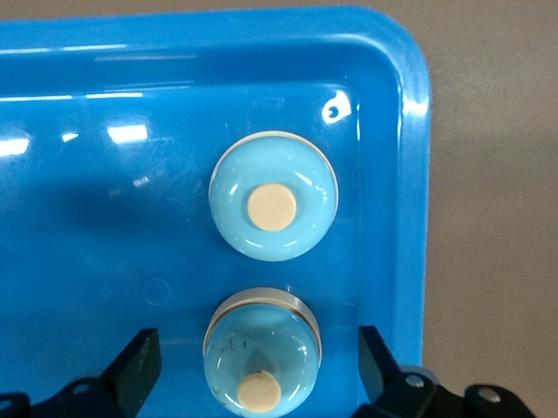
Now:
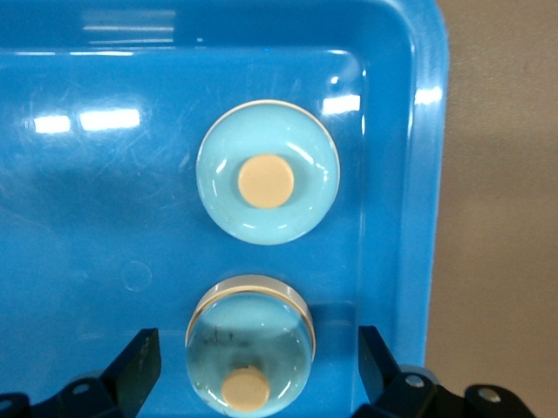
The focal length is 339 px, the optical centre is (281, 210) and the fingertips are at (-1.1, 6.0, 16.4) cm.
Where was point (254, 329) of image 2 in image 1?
[265, 337]
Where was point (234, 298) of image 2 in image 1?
[247, 309]
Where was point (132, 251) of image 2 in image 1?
[152, 268]
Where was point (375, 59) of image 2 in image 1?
[365, 91]
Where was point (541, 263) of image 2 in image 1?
[532, 264]
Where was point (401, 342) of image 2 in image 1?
[399, 344]
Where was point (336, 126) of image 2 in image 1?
[332, 147]
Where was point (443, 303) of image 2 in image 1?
[438, 308]
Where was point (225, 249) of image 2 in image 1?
[237, 265]
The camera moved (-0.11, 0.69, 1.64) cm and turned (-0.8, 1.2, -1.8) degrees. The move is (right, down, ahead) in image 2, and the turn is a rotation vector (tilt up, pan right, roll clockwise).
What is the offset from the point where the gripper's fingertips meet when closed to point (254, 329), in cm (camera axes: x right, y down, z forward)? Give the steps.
Same point in image 1: (265, 337)
Lens distortion: small
Without the rotation = (265, 337) rotated by (0.8, -1.2, 1.8) degrees = (254, 331)
Shift in y = 331 − 329 = 2 px, too small to triangulate
Depth ≈ 14.3 cm
Right of the camera = (x − centre x) × depth ÷ focal length = (254 − 281) × 14.3 ÷ 339 = -1.1 cm
Down from the camera = (y − centre y) × depth ÷ focal length = (329 − 210) × 14.3 ÷ 339 = 5.0 cm
Offset = (right, down, depth) − fingertips = (-1.1, 5.0, 14.3) − (-1.1, 6.0, 16.4) = (0.0, -1.0, -2.1) cm
If I closed now, would that point be between the fingertips? maybe
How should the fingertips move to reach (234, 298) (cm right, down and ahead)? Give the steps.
Same point in image 1: (247, 309)
Lens distortion: small
Without the rotation = (247, 309) rotated by (0.8, -1.2, 1.8) degrees = (237, 303)
Shift in y = 303 − 298 = 5 px, too small to triangulate
Depth ≈ 15.2 cm
Right of the camera = (x − centre x) × depth ÷ focal length = (234 − 281) × 15.2 ÷ 339 = -2.1 cm
Down from the camera = (y − centre y) × depth ÷ focal length = (298 − 210) × 15.2 ÷ 339 = 3.9 cm
Offset = (right, down, depth) − fingertips = (-2.1, 3.9, 15.2) − (-1.1, 6.0, 16.4) = (-1.0, -2.1, -1.2) cm
If I closed now, would that point be between the fingertips? no
